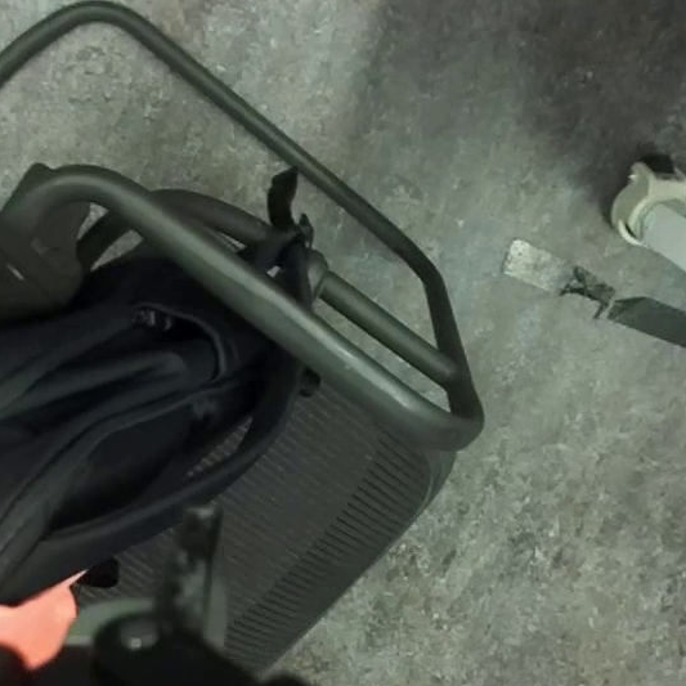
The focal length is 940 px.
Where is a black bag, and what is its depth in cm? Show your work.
Position in the image: (48, 443)
Opposite edges: (7, 328), (142, 540)
Apparent size = √((142 − 7)² + (540 − 328)²) = 251 px
Real size ≈ 14.7 cm
Depth = focal length × real size ÷ apparent size = 940 × 14.7 ÷ 251 = 55.1 cm
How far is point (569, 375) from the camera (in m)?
1.387
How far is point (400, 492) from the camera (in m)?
0.953
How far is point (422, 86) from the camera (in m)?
1.215
